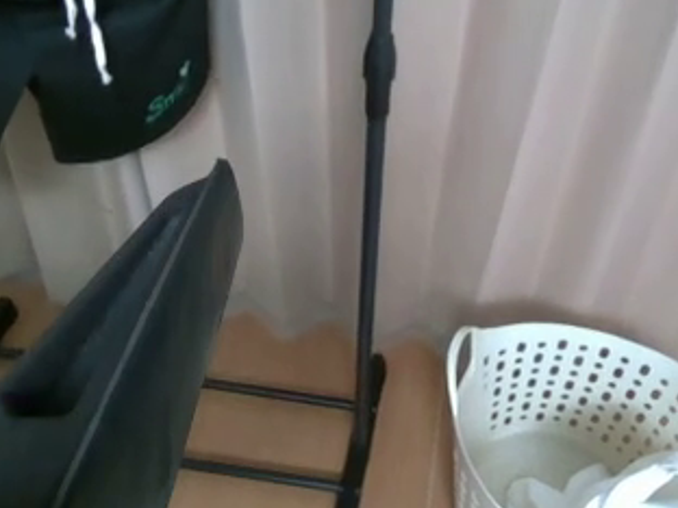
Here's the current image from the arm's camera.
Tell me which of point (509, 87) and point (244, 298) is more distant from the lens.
Point (244, 298)
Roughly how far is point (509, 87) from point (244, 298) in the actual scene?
75 centimetres
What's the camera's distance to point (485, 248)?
125 centimetres
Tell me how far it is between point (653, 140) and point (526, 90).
22 centimetres
